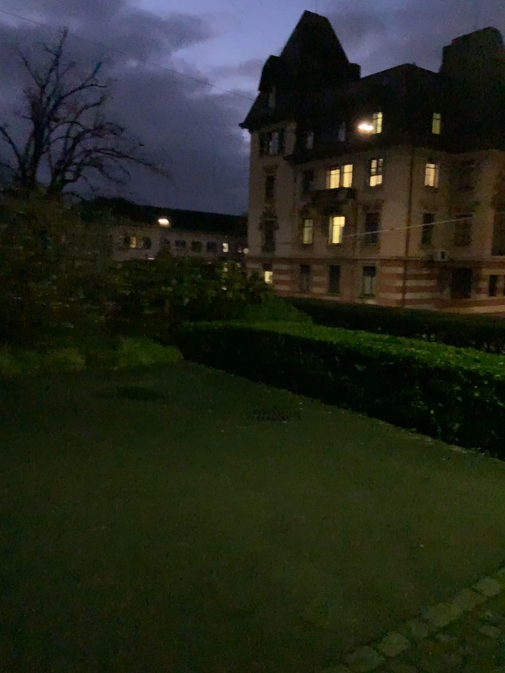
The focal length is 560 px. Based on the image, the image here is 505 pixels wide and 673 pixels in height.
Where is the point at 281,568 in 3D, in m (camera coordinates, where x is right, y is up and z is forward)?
(0.16, -1.25, 2.94)

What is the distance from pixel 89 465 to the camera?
4.30 meters

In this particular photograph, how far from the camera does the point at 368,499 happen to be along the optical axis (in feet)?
12.8

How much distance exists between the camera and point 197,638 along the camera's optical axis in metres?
2.35

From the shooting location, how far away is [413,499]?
154 inches

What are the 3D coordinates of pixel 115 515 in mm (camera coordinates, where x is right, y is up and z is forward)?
(-837, -1149, 3461)

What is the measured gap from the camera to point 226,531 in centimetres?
333

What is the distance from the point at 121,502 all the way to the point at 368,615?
1.77 meters

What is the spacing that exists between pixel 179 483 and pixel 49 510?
91 cm

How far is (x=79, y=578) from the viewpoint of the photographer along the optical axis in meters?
2.76

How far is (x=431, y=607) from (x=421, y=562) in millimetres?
417

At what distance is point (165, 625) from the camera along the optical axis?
243 centimetres

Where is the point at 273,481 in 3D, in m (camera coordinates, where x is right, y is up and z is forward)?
(0.16, -1.13, 4.18)

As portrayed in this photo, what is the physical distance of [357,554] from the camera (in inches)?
122

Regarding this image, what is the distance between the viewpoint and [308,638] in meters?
2.39
